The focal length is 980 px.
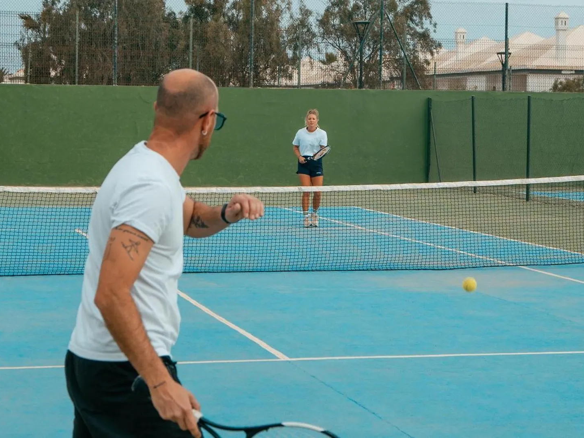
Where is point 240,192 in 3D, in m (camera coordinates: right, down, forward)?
(-0.66, -0.35, 12.55)

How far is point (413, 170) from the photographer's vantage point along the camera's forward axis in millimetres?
21178

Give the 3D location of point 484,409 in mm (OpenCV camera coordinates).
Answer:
(974, 965, 4975)

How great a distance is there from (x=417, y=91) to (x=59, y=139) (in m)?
7.61

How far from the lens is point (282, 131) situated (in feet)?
67.2

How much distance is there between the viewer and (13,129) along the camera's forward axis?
62.9 feet

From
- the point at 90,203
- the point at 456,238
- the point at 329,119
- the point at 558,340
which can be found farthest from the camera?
the point at 329,119

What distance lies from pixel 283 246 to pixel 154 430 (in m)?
9.25

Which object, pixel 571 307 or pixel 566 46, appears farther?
pixel 566 46

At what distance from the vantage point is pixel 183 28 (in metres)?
19.9

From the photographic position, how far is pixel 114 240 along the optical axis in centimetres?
237

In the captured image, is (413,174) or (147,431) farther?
(413,174)

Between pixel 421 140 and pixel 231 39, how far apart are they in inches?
182

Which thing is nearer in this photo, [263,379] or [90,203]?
[263,379]

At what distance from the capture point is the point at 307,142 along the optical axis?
13.3 m

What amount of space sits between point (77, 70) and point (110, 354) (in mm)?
17522

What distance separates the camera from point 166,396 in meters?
2.39

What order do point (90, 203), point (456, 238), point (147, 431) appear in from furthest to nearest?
point (90, 203) > point (456, 238) > point (147, 431)

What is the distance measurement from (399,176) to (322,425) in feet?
55.0

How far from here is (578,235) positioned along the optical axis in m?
13.1

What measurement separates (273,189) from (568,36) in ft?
50.4

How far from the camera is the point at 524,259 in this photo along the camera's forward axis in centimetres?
1073

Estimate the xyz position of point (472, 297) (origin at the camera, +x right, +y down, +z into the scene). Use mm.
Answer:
(1540, 665, 8363)
